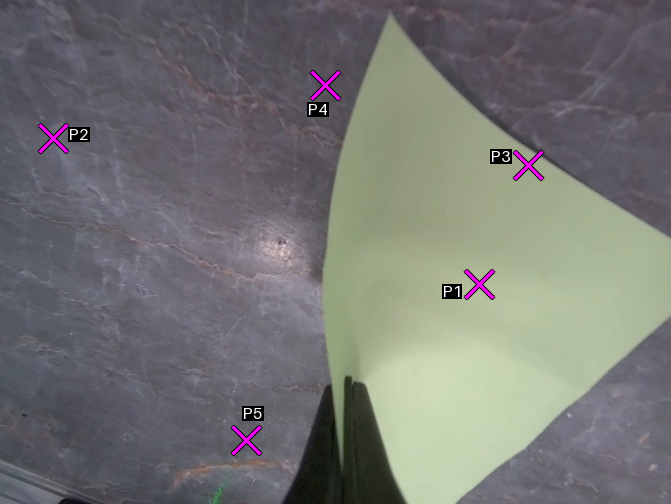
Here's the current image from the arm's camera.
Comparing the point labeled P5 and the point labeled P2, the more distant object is the point labeled P5.
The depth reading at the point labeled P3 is 9cm.
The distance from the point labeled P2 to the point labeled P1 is 17cm.
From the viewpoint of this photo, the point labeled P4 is 9cm away.
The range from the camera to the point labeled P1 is 11cm.
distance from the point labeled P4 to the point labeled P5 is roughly 17cm
